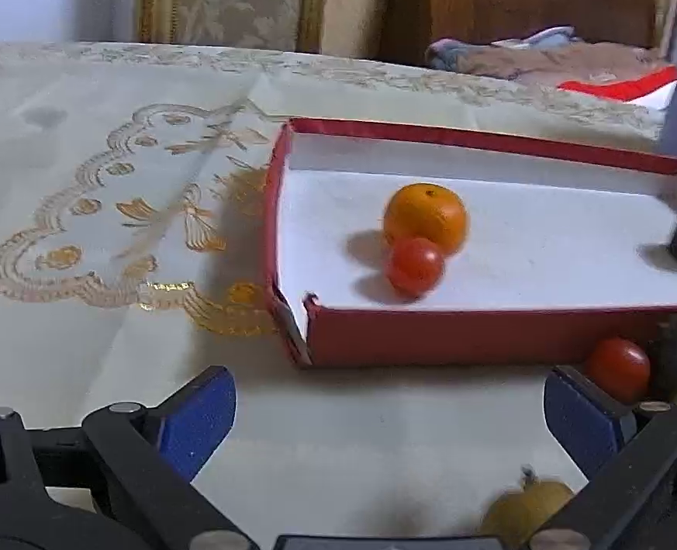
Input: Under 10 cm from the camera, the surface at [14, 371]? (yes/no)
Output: No
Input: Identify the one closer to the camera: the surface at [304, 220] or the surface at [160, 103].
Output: The surface at [304, 220]
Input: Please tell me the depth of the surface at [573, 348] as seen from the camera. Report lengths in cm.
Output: ~22.5 cm
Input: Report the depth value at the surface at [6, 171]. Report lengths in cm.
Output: ~33.1 cm
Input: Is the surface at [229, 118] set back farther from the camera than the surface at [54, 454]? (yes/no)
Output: Yes
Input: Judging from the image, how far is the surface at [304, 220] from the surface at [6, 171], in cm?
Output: ~20.4 cm
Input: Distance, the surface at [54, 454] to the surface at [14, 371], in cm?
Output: ~12.7 cm
